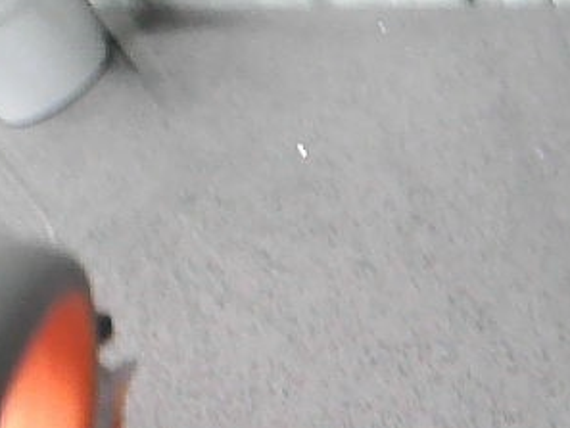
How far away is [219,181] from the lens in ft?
2.358

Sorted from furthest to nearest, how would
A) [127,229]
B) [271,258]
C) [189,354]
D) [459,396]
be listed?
[127,229]
[271,258]
[189,354]
[459,396]

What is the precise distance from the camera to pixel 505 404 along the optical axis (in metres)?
0.437

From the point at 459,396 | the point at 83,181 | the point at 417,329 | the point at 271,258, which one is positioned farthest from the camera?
the point at 83,181

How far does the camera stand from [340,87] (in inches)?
29.14

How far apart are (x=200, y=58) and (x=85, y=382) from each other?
0.858 metres

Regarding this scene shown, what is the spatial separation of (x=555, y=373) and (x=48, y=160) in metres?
0.596

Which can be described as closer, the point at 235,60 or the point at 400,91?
the point at 400,91

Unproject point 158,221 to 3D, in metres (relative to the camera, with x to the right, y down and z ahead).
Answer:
(-0.097, 0.006, 0.718)

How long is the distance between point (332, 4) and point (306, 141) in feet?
0.686

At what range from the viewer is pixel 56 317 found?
7.4 centimetres

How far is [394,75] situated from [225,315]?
240 mm

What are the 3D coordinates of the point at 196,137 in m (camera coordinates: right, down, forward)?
(-0.074, -0.064, 0.793)

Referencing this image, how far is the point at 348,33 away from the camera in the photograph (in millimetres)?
802

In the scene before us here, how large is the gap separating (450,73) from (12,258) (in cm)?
62.7

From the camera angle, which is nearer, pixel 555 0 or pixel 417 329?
pixel 417 329

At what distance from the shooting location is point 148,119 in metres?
0.866

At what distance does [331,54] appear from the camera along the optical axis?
788 mm

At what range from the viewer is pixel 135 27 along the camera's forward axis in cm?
108.0

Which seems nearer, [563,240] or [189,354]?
[563,240]

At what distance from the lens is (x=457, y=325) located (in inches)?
19.22

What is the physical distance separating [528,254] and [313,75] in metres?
0.319

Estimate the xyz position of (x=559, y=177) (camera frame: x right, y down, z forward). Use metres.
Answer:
(0.153, -0.020, 0.542)
